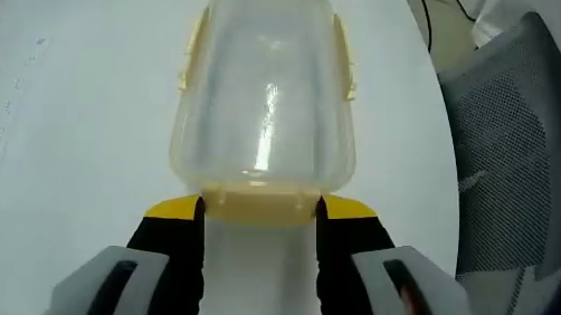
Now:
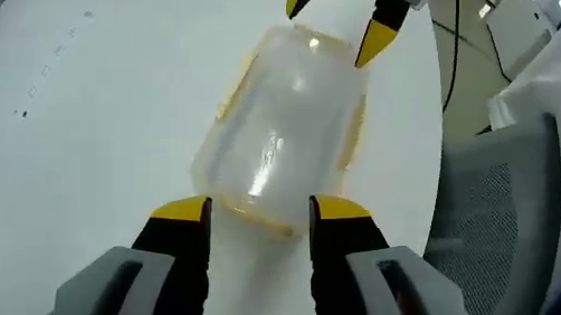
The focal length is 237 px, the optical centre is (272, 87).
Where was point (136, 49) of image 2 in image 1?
[94, 58]
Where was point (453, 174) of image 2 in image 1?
[458, 101]
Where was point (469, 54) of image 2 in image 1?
[430, 6]
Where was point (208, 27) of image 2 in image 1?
[162, 16]
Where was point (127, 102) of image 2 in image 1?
[93, 112]
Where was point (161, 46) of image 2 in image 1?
[118, 47]
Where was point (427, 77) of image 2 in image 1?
[400, 15]
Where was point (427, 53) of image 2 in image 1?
out of view
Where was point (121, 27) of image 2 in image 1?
[75, 42]
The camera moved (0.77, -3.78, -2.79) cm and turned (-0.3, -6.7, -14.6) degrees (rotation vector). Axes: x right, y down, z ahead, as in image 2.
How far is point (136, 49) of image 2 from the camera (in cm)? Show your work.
Match in image 1: (94, 58)
Lens distortion: too large to triangulate
Depth ~ 28.7 cm
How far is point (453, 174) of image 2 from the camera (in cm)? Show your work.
Match in image 1: (458, 101)
Lens distortion: too large to triangulate
Depth ~ 23.1 cm
